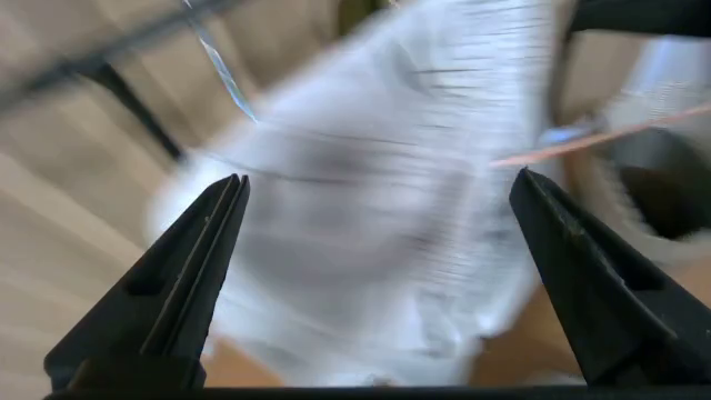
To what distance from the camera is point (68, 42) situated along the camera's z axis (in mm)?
505

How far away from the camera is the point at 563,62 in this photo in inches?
39.14

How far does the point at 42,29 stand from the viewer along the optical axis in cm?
48.3
